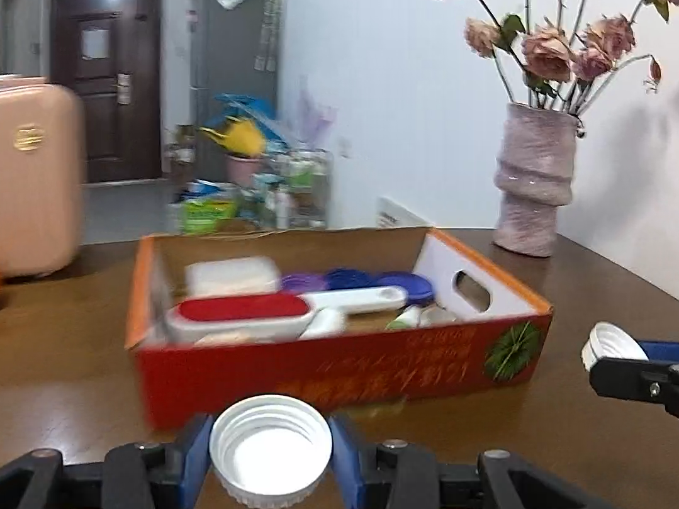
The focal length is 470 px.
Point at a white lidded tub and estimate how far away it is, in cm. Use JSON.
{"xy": [235, 274], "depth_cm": 45.8}
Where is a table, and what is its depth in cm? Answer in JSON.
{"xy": [24, 418], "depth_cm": 31.0}
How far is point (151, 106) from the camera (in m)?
4.28
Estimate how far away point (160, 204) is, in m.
3.79
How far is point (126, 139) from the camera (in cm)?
437.2
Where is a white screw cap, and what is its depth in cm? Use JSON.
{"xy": [270, 436], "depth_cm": 14.1}
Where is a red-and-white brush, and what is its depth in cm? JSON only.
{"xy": [244, 314], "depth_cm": 40.9}
